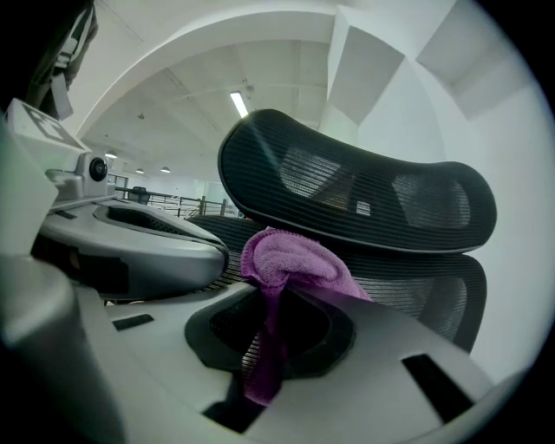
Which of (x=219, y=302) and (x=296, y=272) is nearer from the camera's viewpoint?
(x=219, y=302)

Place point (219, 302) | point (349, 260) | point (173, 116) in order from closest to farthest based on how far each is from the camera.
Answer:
point (219, 302), point (349, 260), point (173, 116)

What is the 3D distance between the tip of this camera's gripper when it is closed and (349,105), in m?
0.74

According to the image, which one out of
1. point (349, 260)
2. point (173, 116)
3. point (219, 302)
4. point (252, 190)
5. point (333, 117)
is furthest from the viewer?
point (173, 116)

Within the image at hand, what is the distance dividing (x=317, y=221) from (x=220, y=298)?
0.271 ft

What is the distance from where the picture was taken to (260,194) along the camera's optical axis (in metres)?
0.09

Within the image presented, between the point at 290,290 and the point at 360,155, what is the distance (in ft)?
0.42

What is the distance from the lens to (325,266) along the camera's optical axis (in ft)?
0.30

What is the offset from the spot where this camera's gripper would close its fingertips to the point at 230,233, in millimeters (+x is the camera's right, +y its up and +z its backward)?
(-38, 35, -26)

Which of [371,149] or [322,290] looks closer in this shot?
[322,290]

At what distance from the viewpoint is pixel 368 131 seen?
400 millimetres

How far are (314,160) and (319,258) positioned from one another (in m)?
0.08

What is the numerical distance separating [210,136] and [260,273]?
15.574ft

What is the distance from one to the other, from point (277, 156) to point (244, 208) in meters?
0.05

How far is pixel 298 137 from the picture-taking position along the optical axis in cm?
9.7

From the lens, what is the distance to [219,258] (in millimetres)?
70

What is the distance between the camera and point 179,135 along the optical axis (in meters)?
3.29

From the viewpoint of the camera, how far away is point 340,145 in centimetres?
10.1

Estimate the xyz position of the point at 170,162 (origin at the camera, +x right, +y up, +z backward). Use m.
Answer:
(-3.760, 1.975, -3.838)

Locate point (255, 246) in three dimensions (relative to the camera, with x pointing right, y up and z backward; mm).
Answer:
(-15, -25, -106)

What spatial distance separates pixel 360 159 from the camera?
0.10 metres

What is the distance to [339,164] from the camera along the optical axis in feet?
0.32

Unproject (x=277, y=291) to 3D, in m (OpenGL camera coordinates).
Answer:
(0.003, -0.056, -0.088)

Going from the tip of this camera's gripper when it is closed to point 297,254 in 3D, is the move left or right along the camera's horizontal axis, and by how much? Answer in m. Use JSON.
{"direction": "right", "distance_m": 0.026}

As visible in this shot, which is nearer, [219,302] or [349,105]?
[219,302]

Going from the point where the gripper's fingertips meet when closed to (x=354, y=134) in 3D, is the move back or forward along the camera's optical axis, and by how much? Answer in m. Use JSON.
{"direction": "forward", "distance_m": 0.543}

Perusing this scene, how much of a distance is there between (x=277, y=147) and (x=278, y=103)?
3.05 metres
